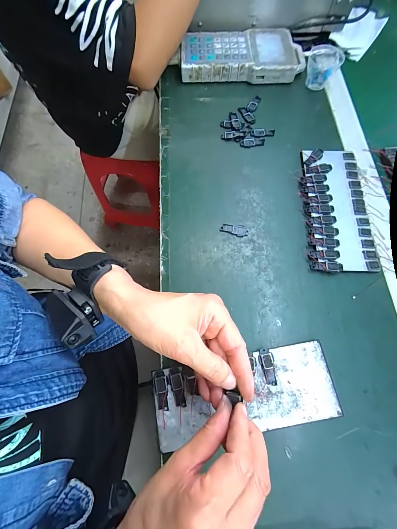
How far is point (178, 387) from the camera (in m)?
0.269
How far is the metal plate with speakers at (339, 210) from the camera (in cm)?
35.3
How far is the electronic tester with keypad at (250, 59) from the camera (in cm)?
44.0
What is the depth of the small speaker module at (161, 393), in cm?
27.0
